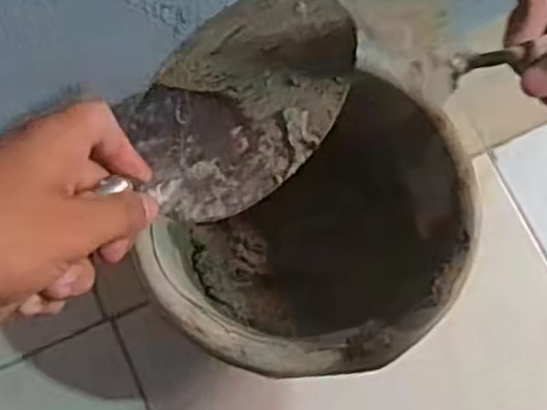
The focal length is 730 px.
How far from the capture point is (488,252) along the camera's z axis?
69.4cm

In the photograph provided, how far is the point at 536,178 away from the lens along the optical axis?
729 mm

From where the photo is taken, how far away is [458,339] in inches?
26.49

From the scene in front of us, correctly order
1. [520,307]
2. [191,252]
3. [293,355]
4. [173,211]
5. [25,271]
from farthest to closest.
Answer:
1. [520,307]
2. [191,252]
3. [293,355]
4. [173,211]
5. [25,271]

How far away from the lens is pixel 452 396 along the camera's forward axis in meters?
0.663

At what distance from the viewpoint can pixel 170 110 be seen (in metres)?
0.423

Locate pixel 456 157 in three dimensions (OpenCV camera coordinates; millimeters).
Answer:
(140, -37, 558)

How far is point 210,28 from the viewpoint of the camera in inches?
17.51

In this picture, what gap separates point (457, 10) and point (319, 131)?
0.460 meters

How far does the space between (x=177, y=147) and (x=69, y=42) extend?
0.175 metres

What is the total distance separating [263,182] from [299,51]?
0.088m

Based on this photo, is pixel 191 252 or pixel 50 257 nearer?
pixel 50 257

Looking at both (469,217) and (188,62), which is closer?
(188,62)

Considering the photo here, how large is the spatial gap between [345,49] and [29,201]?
0.218m

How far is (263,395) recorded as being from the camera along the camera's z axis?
650 millimetres

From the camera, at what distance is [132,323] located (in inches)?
25.93

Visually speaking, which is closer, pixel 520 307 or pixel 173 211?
pixel 173 211

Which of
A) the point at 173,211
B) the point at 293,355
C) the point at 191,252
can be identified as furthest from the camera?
the point at 191,252

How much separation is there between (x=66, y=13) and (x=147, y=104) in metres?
0.126

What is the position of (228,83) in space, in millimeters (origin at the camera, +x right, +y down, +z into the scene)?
(-26, -72, 425)

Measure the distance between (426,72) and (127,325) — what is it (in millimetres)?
374

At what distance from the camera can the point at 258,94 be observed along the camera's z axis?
419 mm

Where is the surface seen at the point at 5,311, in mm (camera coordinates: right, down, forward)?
(-117, 46, 315)
